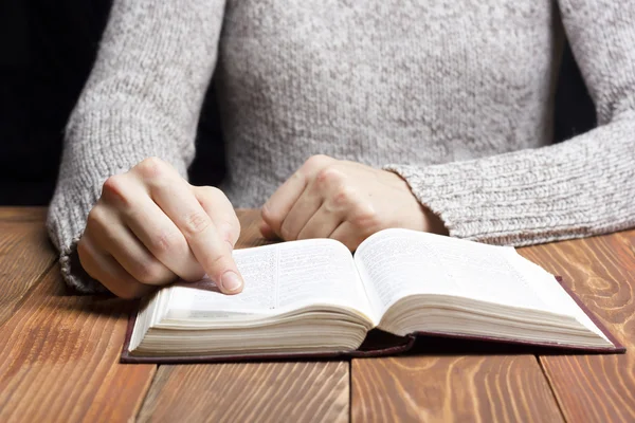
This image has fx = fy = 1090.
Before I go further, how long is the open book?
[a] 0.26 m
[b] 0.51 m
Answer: a
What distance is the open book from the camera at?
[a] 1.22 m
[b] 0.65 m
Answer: b
